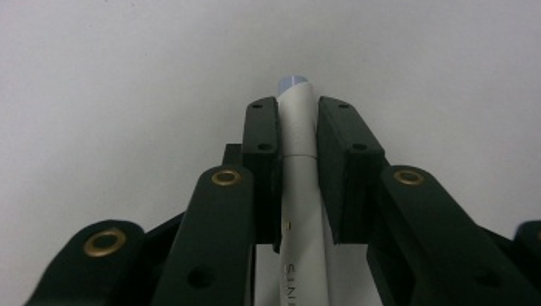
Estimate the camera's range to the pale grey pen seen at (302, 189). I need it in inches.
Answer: roughly 3.5 in
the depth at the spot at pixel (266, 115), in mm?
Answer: roughly 94 mm
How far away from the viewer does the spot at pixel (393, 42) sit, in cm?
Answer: roughly 12.2 cm
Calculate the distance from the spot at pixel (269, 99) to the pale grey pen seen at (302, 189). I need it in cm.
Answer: roughly 3.3 cm
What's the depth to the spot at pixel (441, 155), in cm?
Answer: roughly 10.7 cm
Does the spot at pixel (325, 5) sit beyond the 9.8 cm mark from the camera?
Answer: yes
